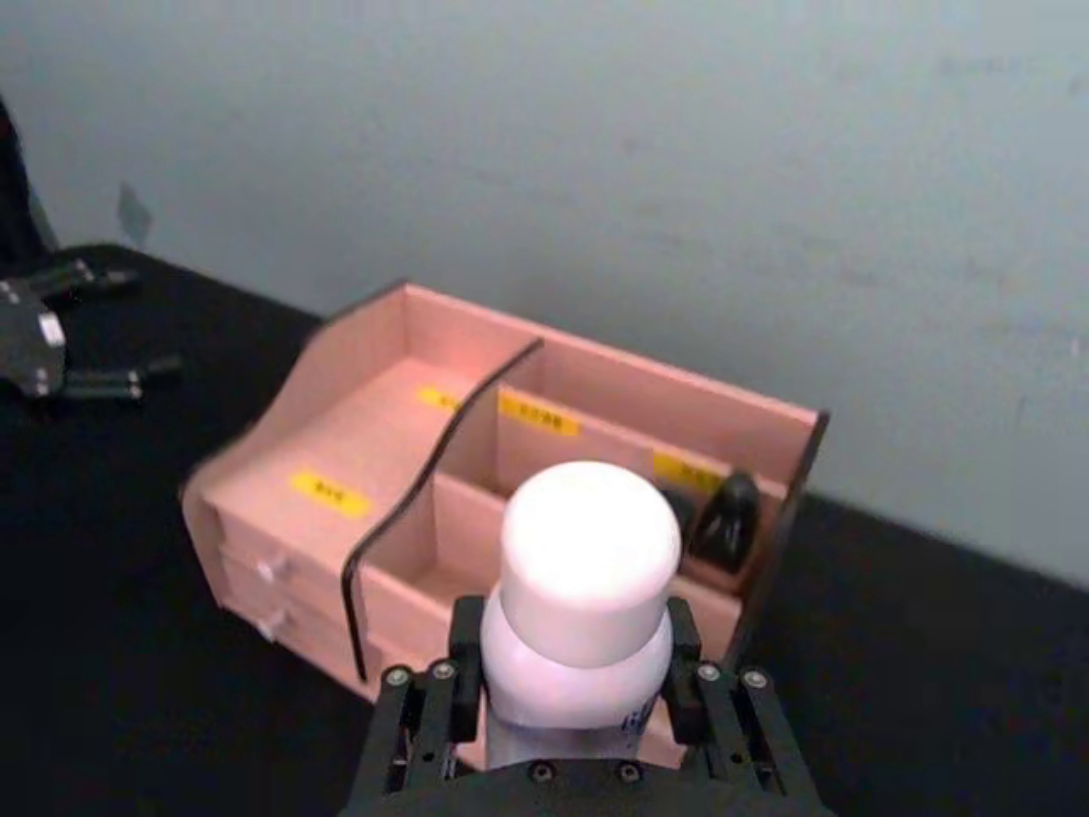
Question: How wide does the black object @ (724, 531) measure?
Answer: 25 millimeters

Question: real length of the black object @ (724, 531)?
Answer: 42 millimeters

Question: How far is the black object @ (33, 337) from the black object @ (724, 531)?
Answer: 377 millimeters

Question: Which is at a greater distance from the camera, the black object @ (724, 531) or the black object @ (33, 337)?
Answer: The black object @ (33, 337)

